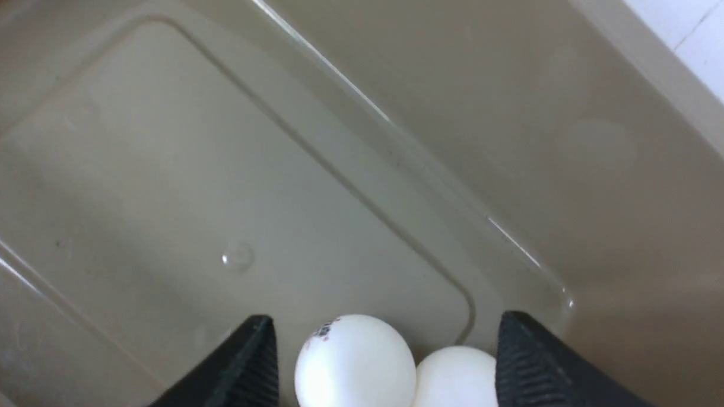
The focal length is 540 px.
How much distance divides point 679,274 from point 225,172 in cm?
16.8

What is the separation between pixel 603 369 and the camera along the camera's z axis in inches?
7.65

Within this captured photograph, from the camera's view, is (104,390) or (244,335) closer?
(244,335)

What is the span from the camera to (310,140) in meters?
0.212

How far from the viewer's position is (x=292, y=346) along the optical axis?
194 mm

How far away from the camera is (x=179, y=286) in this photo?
0.188 m

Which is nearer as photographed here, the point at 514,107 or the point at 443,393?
the point at 443,393

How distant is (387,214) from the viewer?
21.5 centimetres

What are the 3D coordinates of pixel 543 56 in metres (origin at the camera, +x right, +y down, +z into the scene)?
(0.056, -0.046, 0.168)

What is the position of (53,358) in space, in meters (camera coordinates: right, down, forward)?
(-0.098, 0.049, 0.173)

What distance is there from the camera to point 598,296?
0.220 metres

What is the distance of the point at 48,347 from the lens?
17.3 cm

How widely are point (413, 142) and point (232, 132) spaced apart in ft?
0.242

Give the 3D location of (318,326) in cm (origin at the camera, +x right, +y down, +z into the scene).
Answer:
(-1.6, 4.5, 19.8)

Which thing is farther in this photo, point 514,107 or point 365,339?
point 514,107

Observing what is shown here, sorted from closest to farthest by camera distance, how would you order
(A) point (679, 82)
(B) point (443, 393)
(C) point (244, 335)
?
(C) point (244, 335) < (A) point (679, 82) < (B) point (443, 393)

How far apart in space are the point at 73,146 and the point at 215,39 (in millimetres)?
65

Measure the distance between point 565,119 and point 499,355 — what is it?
9.8 cm

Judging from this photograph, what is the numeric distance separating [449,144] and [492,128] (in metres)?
0.023

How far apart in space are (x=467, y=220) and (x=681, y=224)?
0.253 ft

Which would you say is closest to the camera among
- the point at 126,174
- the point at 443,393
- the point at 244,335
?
the point at 244,335

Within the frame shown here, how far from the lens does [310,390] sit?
15.6 centimetres

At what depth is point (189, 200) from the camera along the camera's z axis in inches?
7.68
